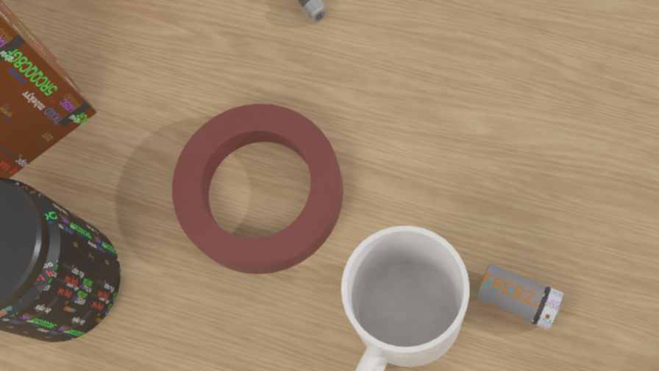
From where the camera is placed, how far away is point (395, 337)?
0.572 metres

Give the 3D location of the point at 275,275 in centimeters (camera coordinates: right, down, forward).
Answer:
(-3.7, 6.2, 59.6)

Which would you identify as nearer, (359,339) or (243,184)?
(359,339)

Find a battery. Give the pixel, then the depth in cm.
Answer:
(519, 297), 54.9 cm

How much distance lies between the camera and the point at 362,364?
0.488 metres

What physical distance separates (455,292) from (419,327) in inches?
1.39

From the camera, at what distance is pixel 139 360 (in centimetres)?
58.9

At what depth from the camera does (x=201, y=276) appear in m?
0.601

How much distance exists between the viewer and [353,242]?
23.48 inches

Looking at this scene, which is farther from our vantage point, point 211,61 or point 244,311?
point 211,61

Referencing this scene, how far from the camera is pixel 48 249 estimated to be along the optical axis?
1.618ft

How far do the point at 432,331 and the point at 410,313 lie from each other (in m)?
0.018

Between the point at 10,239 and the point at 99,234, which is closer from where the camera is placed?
the point at 10,239

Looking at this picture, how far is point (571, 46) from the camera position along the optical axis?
2.032 ft

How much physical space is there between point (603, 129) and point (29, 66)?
384mm

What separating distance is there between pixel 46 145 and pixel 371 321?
26.9cm

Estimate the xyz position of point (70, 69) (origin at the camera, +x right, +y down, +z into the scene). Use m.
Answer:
(-0.195, -0.087, 0.656)

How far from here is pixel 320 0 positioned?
63.2 cm
